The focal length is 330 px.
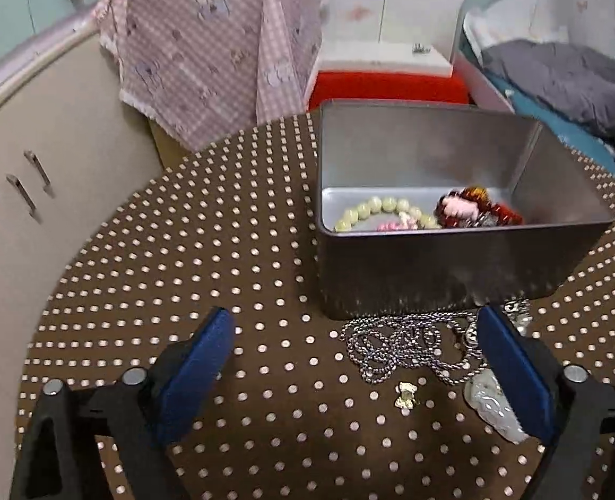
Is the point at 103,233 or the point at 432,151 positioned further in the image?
the point at 103,233

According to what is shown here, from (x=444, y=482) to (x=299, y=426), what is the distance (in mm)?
70

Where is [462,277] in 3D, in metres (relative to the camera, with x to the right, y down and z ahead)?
(0.068, 0.013, 0.134)

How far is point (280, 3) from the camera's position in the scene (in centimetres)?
61.3

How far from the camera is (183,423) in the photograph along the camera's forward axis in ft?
0.248

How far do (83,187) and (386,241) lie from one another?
0.813 metres

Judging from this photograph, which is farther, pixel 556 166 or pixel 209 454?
pixel 556 166

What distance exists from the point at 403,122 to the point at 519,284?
110mm

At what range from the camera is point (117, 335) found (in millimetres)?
161

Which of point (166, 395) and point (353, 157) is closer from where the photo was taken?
point (166, 395)

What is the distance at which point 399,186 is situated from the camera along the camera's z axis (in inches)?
8.30

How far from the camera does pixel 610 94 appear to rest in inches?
24.58

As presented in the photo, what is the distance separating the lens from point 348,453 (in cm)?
12.3

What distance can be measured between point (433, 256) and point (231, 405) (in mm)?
112

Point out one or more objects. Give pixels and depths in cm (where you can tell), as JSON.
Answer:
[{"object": "dark red beaded bracelet", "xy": [486, 204]}, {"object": "pale green beaded bracelet", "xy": [380, 209]}, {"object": "pale jade-like pendant", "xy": [492, 408], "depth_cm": 12.2}, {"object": "grey rectangular metal tin", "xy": [439, 257], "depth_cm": 12.2}, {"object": "round desk", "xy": [195, 263], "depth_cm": 19.1}, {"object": "tangled silver ball-chain necklace", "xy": [407, 347]}]

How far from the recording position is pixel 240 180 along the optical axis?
230mm

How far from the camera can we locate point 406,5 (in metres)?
1.127

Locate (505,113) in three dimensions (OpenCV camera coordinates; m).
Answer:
(0.118, -0.081, 0.159)
